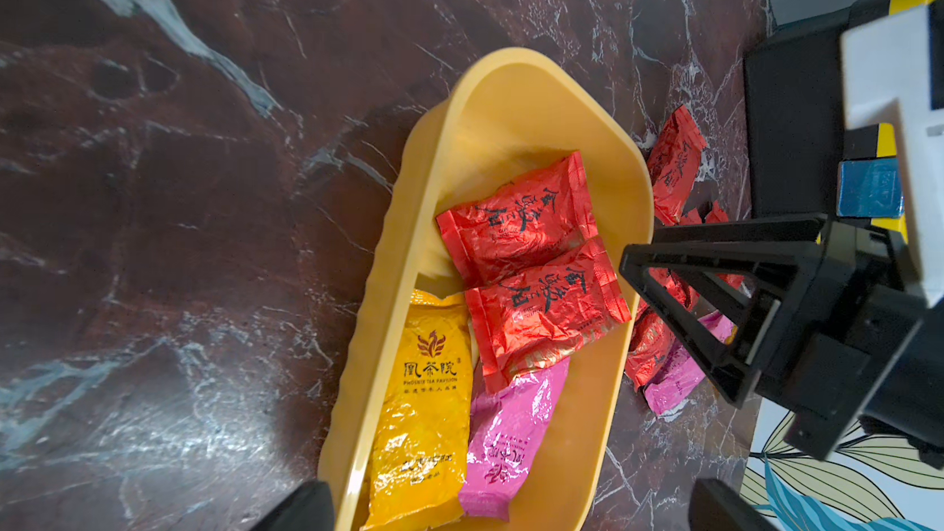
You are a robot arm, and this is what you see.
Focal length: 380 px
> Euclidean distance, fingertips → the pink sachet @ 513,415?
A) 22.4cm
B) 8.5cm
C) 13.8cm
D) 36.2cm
C
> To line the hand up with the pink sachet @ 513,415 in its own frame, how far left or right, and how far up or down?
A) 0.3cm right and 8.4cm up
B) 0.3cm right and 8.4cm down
B
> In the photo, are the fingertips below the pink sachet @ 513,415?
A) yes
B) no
A
